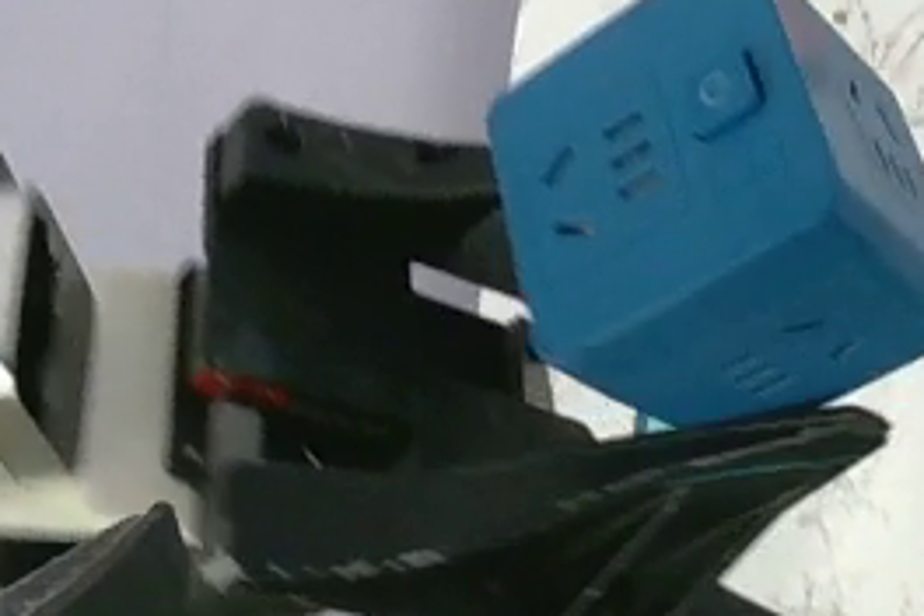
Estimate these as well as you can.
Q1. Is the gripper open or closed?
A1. The gripper looks open, with its dark fingers spread apart.

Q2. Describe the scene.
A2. A blurry close-up shows a power-socket cube by dark gripper parts, tilted at an angle. Behind are a pale lavender surface and a white, marble-like surface with dark veins. Part of a white and black object shows at the left edge.

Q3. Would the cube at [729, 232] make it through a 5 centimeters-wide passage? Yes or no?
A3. No.

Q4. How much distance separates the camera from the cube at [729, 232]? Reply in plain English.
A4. 21.3 centimeters, roughly.

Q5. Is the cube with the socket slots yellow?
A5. No, it's blue.

